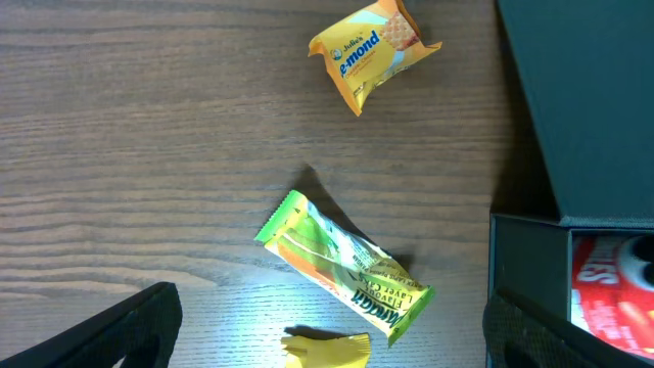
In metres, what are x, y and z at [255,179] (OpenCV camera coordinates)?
(-0.055, -0.004, 0.250)

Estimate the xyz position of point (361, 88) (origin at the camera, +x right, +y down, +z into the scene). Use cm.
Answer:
(2.1, -6.4, 22.3)

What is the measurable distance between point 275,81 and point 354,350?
20.5 cm

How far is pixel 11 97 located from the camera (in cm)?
25.5

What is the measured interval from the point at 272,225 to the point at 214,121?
0.300 ft

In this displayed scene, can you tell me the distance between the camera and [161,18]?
0.824ft

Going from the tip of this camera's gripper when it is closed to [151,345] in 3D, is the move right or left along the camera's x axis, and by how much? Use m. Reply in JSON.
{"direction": "left", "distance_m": 0.044}

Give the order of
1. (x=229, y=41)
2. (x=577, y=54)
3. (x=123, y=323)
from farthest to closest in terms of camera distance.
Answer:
1. (x=229, y=41)
2. (x=577, y=54)
3. (x=123, y=323)

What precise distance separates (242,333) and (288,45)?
0.220 m

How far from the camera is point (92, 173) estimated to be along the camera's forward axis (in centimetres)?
25.3

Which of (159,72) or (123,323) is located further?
(159,72)

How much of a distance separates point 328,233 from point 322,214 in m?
0.014

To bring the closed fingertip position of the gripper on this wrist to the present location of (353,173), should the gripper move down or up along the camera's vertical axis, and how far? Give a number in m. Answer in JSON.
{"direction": "up", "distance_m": 0.042}

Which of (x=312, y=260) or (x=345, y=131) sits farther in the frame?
(x=345, y=131)

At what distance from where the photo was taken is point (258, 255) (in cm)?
25.0

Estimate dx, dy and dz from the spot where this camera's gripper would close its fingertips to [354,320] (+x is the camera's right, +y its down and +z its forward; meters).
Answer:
(0.019, 0.068, 0.153)

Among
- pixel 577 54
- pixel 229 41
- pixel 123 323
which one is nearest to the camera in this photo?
pixel 123 323

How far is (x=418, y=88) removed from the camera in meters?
0.246

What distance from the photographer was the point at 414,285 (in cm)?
21.9

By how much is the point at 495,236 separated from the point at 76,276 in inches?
12.58

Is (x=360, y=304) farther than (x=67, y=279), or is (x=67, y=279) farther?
(x=67, y=279)

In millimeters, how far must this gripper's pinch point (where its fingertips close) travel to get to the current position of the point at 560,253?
143

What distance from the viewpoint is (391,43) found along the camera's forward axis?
21.7cm

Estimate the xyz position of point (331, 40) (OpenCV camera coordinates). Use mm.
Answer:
(1, -98, 225)

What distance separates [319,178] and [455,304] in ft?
0.451

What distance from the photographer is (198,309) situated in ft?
0.825

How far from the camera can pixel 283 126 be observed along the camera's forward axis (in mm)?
249
